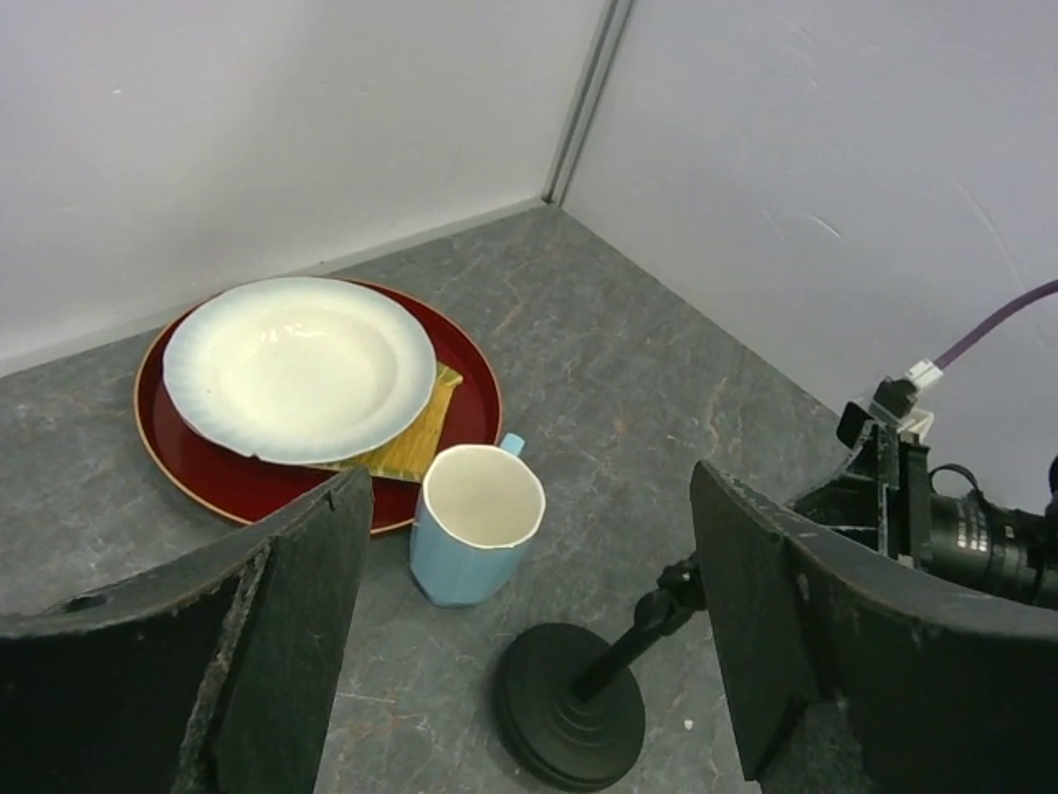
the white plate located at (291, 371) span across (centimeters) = 20.6
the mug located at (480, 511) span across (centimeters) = 7.8
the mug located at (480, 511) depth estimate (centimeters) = 42.0
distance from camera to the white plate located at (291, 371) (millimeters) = 552
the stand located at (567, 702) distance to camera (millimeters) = 441
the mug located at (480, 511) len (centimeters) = 11.3
